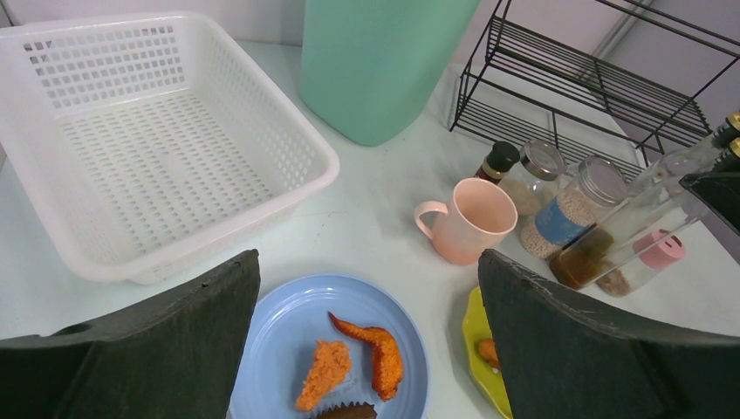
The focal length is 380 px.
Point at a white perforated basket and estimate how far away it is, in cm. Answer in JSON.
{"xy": [167, 153], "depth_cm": 48.8}
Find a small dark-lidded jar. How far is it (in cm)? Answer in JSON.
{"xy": [502, 157], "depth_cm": 51.3}
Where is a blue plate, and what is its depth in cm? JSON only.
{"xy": [291, 322], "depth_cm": 39.9}
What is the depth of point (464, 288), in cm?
49.1
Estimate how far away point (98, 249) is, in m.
0.341
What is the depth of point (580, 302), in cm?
9.0
